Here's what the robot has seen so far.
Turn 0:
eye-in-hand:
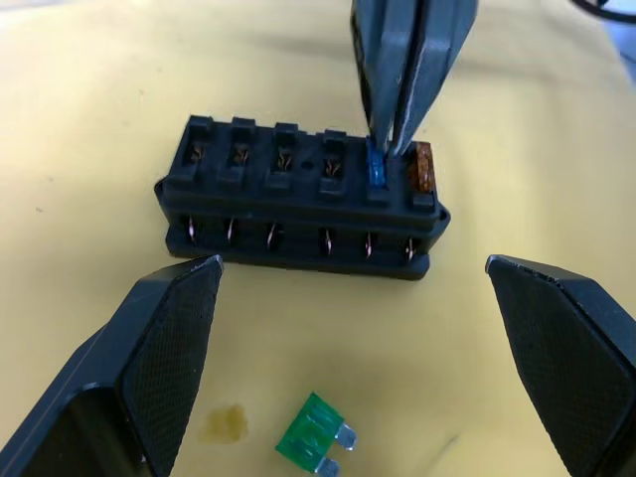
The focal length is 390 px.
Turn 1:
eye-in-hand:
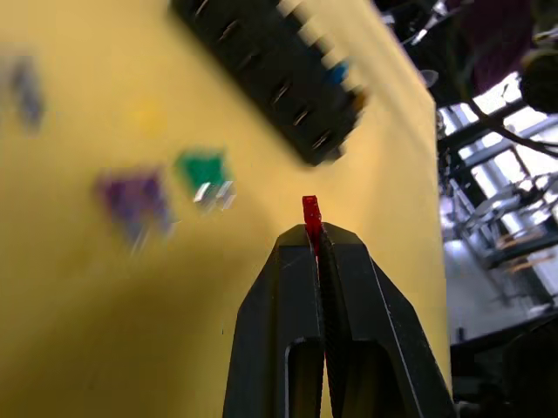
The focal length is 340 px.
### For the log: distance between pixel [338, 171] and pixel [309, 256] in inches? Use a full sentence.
The direct distance between pixel [338, 171] and pixel [309, 256] works out to 5.1 inches.

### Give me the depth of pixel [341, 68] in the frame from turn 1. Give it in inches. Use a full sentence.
Pixel [341, 68] in the frame from turn 1 has a depth from the camera of 6.6 inches.

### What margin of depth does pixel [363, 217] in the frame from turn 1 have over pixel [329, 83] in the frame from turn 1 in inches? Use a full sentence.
The additional distance from the camera to pixel [363, 217] in the frame from turn 1, beyond pixel [329, 83] in the frame from turn 1, is 1.2 inches.

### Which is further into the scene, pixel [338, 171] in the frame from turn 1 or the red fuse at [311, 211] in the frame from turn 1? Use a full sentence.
Of pixel [338, 171] in the frame from turn 1 and the red fuse at [311, 211] in the frame from turn 1, the more remote from the camera is pixel [338, 171] in the frame from turn 1.

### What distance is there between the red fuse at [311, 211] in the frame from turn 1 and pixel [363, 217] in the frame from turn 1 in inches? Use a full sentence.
In the real scene, the red fuse at [311, 211] in the frame from turn 1 and pixel [363, 217] in the frame from turn 1 are separated by 3.8 inches, point to point.

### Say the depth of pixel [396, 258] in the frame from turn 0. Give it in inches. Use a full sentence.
The estimated depth of pixel [396, 258] in the frame from turn 0 from the camera is 5.7 inches.

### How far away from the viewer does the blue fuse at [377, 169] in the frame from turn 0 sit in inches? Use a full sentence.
The camera sees the blue fuse at [377, 169] in the frame from turn 0 at a depth of 5.3 inches.

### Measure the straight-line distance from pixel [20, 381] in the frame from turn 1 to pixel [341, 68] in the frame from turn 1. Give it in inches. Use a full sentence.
The real-world distance between pixel [20, 381] in the frame from turn 1 and pixel [341, 68] in the frame from turn 1 is approximately 6.5 inches.

